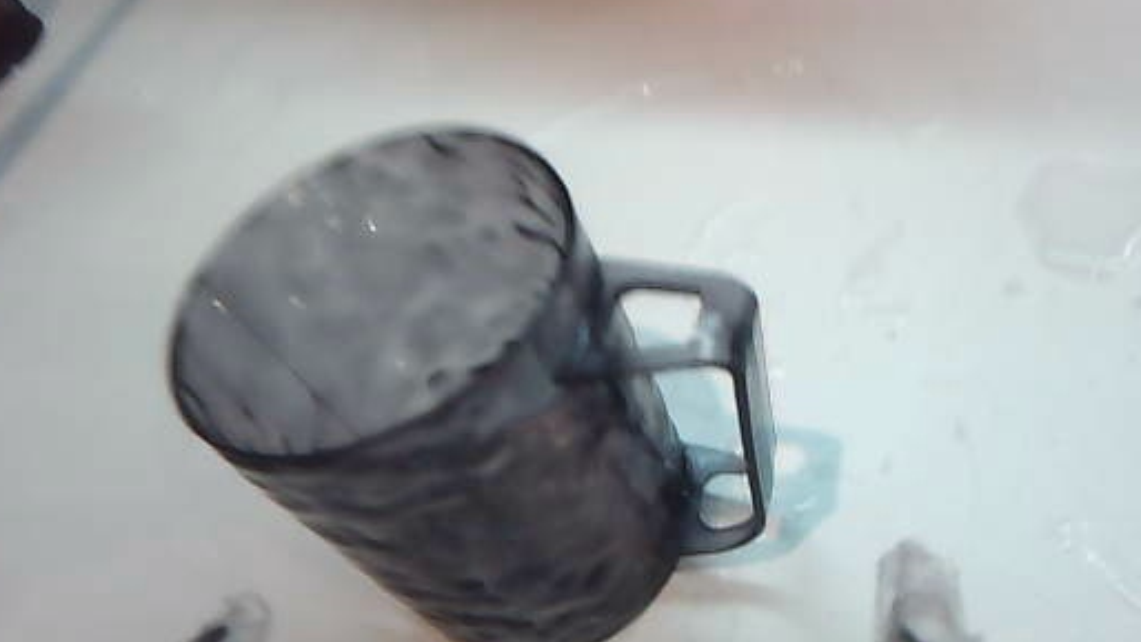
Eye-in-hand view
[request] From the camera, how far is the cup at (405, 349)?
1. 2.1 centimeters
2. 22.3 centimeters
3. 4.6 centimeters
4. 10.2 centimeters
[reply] 2
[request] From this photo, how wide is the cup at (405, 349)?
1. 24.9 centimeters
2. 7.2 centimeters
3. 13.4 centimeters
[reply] 2
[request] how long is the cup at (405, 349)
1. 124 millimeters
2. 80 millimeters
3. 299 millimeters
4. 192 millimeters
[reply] 1
